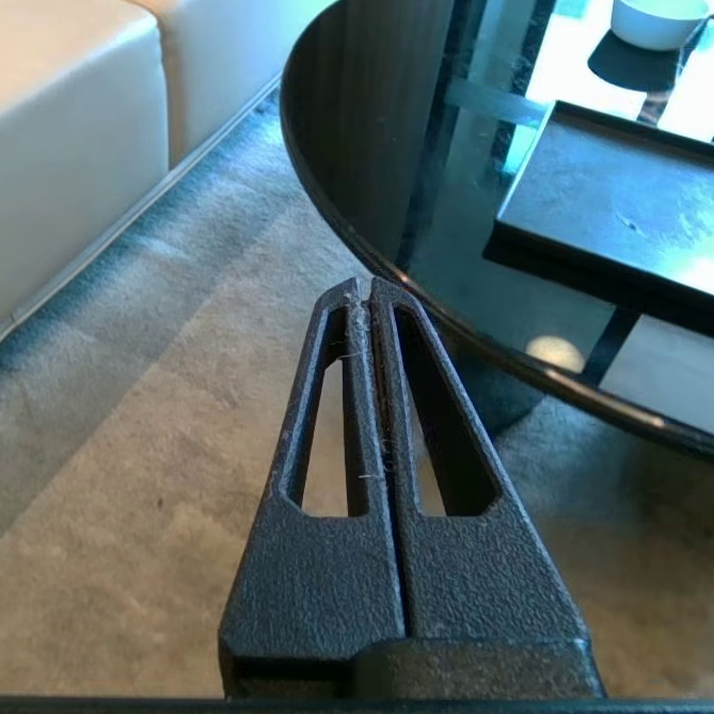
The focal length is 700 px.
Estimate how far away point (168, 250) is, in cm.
123.8
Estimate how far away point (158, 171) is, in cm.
114.2
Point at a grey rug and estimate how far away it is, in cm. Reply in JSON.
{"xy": [13, 562], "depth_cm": 84.3}
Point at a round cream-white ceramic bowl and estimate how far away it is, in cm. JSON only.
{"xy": [659, 8], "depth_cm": 92.5}
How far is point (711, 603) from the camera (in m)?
0.854
